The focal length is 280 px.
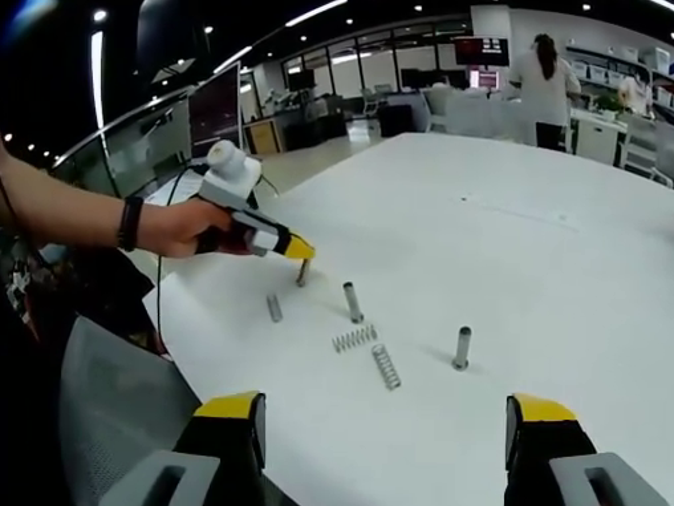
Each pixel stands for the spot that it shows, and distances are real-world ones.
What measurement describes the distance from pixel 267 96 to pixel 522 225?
6.30m

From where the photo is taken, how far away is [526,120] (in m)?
1.01

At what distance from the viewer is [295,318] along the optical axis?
0.38 m

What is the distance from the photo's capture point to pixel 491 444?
0.585 ft

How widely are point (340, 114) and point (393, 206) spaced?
16.737ft

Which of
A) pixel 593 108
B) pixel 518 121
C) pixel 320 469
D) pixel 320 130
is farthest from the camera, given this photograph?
pixel 320 130

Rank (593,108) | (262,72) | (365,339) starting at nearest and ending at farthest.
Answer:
(365,339) < (593,108) < (262,72)

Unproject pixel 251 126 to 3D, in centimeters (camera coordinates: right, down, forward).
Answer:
(-176.2, -250.1, 503.8)

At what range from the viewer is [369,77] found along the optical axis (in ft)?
17.07

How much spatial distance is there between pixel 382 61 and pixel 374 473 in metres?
6.46

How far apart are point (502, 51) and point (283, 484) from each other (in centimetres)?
361.0

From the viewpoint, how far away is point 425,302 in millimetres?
344

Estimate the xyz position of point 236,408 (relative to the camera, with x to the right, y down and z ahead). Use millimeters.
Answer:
(-35, 49, 78)

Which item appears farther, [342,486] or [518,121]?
[518,121]

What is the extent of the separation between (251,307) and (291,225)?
25.0cm

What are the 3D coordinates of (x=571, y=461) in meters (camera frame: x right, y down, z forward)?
(0.055, 0.050, 0.035)

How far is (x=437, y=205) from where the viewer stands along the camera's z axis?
0.55 m

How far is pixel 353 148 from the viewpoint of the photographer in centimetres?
421.9

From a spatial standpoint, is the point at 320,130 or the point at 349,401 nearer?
the point at 349,401

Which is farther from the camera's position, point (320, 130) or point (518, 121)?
point (320, 130)

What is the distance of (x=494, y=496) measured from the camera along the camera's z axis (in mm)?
138

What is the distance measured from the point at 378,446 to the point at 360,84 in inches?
251.13

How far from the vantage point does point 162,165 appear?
16.368 feet
